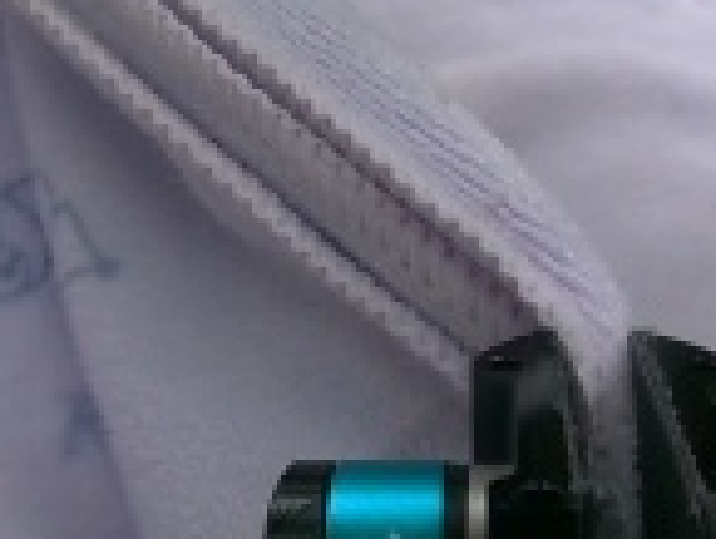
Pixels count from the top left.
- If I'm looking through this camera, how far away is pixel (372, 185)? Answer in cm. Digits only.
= 11
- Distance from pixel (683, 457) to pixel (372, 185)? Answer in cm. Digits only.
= 4
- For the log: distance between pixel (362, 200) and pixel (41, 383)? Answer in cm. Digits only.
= 10
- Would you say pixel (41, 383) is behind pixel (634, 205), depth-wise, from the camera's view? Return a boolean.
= False
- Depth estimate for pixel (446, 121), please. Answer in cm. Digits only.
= 11
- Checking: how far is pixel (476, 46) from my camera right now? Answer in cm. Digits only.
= 31
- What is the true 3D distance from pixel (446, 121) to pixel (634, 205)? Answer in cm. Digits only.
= 17
